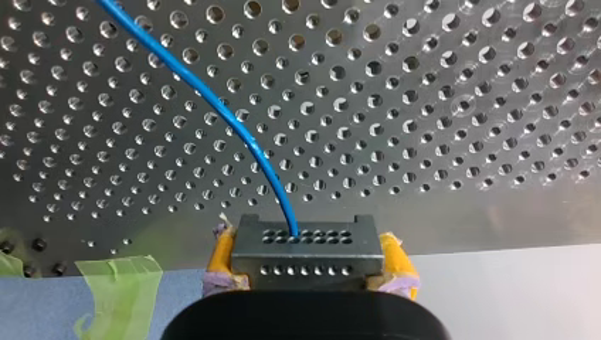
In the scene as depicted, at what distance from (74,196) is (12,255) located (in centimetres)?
10.2

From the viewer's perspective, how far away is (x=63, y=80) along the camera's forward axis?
0.826 ft

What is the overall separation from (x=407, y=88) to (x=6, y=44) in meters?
0.229

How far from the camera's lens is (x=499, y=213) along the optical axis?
0.986 feet

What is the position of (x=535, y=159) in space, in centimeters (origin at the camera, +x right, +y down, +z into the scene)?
(14.7, -1.4, 27.1)

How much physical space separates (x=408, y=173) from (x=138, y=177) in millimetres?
186

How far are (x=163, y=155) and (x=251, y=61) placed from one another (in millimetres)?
92

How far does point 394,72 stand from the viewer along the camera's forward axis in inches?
9.40

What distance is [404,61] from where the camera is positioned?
0.775ft

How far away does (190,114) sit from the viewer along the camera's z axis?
261 mm

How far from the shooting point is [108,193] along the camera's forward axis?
1.013 feet

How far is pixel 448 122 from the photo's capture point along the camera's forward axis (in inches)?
10.17

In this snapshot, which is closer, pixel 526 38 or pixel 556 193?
pixel 526 38

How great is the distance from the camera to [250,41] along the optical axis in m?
0.232

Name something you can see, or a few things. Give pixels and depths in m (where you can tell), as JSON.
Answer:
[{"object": "dark connector", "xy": [305, 244]}, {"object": "blue cable", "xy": [213, 99]}, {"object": "perforated table", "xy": [440, 106], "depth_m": 0.251}]

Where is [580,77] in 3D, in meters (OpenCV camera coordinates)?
(0.153, -0.058, 0.235)

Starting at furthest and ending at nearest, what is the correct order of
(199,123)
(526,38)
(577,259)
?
1. (577,259)
2. (199,123)
3. (526,38)

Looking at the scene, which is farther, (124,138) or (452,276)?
(452,276)
